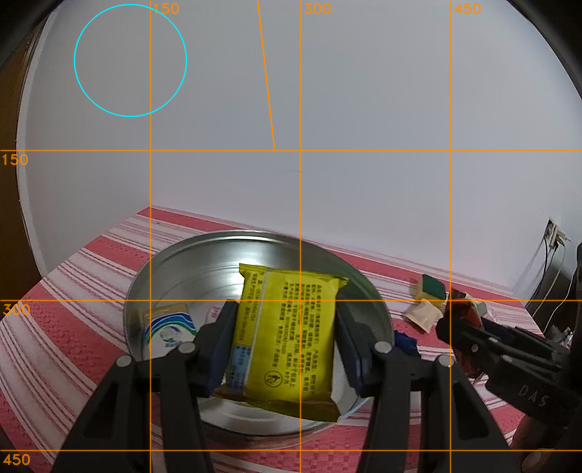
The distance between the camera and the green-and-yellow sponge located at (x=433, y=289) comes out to 35 cm.
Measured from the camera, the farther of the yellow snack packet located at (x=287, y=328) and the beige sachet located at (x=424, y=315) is the beige sachet.
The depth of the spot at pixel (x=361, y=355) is 7 cm.
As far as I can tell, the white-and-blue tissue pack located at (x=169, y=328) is 17 cm from the camera.
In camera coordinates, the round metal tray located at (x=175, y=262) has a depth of 25 cm.
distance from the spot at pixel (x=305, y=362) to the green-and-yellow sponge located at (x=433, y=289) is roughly 36 cm
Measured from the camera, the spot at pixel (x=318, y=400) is 8 cm away.
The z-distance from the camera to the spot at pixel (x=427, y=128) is 33 cm.
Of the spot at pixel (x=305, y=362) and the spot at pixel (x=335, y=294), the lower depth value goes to the spot at pixel (x=305, y=362).
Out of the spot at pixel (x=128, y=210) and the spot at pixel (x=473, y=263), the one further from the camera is the spot at pixel (x=128, y=210).
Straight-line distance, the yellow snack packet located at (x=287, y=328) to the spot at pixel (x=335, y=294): 3 cm.
